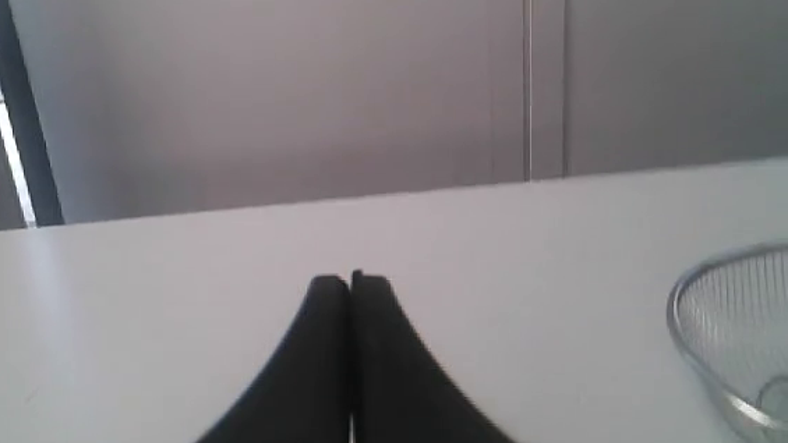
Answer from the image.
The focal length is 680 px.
My fingers vs the basket at pixel (718, 319): how far apart, left to right? Report lengths in centimeters. Return JSON. Count left as positive.
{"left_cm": -24}
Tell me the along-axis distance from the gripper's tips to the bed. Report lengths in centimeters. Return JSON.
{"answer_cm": null}
